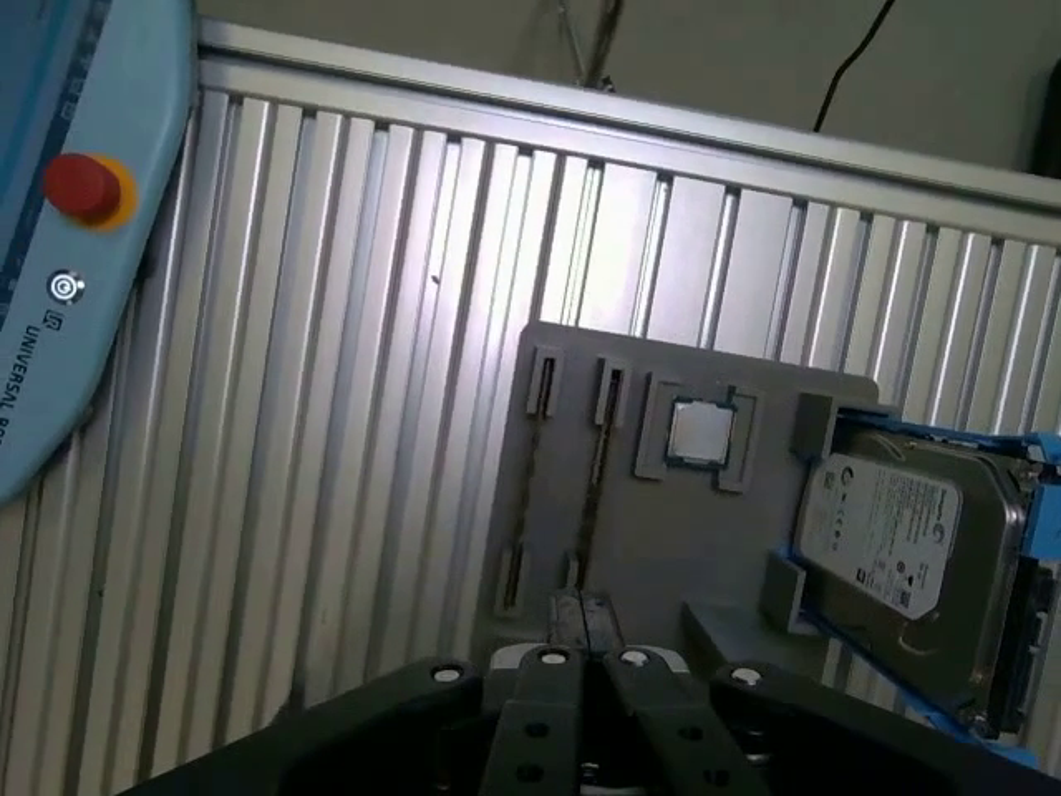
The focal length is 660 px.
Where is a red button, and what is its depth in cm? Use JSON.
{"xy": [83, 189], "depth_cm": 30.2}
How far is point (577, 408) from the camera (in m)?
0.361
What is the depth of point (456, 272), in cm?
36.3
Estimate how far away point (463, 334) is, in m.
0.366
